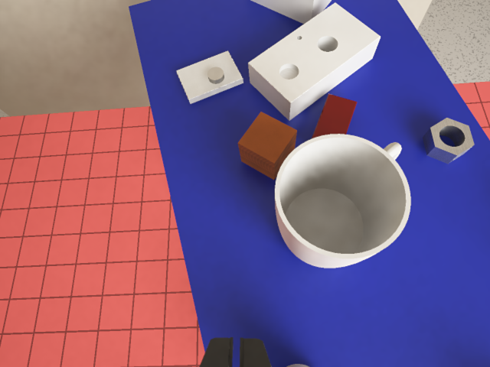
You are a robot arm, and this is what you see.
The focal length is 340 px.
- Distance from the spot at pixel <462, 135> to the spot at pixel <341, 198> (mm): 142
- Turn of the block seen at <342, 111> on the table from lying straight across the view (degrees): 68
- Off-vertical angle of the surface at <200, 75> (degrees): 90
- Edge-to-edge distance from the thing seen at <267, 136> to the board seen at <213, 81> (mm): 74
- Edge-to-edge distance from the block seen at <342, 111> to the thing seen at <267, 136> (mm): 17
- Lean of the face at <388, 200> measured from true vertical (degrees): 2
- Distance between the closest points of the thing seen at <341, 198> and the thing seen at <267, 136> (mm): 24
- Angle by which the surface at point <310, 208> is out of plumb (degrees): 90
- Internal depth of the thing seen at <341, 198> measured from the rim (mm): 94
